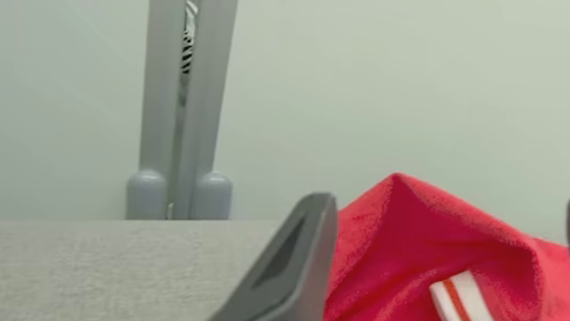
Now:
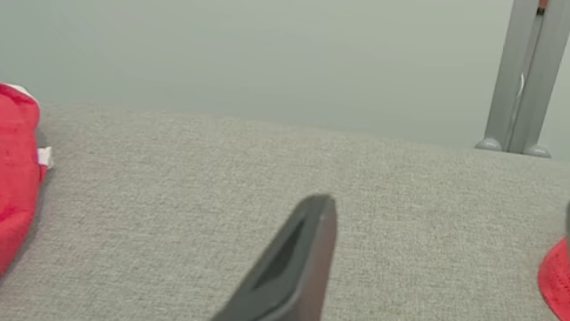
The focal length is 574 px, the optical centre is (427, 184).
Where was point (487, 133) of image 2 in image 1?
[142, 164]
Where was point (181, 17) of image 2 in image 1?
out of view
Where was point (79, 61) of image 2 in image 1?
out of view
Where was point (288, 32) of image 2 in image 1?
out of view
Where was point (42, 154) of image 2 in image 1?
out of view
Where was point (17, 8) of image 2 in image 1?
out of view
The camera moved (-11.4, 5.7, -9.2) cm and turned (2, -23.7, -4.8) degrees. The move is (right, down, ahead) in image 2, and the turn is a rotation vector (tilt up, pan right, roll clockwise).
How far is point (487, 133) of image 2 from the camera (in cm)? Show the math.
Match in image 1: (142, 164)
Lens distortion: small
Corrected for the turn = (142, 164) rotated by (-2, 23.7, 4.8) degrees = (401, 173)
Shift in x = 401 − 487 = -86 px
Pixels from centre = 401 − 427 = -26 px
Depth = (focal length × move right − pixels from centre × move ahead) / shift = (574 × (-11.4) − (-26) × (-9.2)) / (-86) = (-6543.6 − 239.2) / (-86) = -6782.8 / (-86) = 78.9 cm
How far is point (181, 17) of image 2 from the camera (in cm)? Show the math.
Match in image 1: out of view, so can't triangulate
Depth ≈ 68.8 cm
